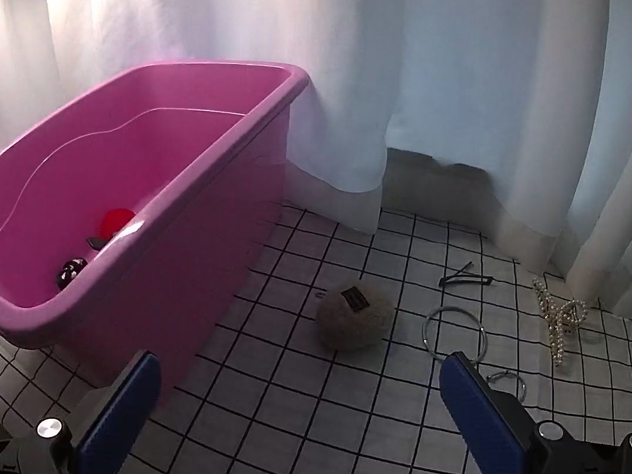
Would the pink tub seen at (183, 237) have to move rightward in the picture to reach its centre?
Yes
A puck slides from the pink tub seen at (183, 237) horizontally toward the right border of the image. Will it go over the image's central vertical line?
Yes
